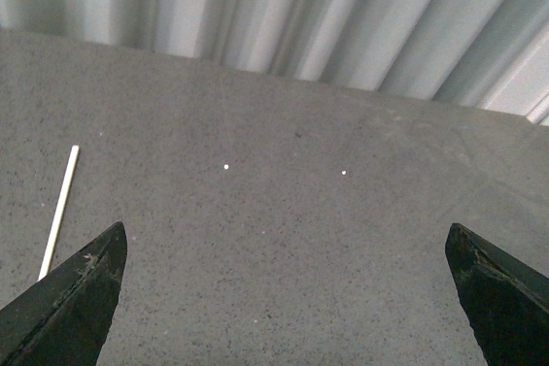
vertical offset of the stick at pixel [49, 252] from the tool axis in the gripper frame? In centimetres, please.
17.6 cm down
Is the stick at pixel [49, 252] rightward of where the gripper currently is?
nope
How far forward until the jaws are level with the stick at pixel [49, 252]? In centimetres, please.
approx. 16.5 cm
